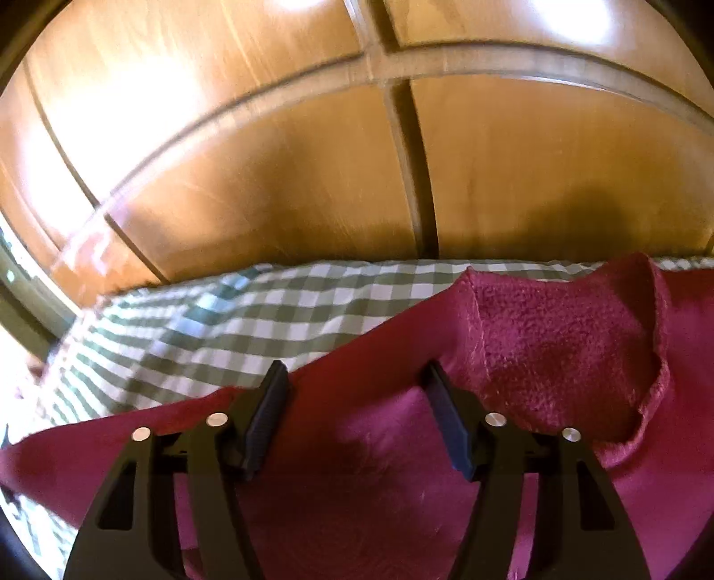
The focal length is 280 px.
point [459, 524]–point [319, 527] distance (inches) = 2.4
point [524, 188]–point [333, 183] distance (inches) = 6.6
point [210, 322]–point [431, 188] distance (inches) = 9.1
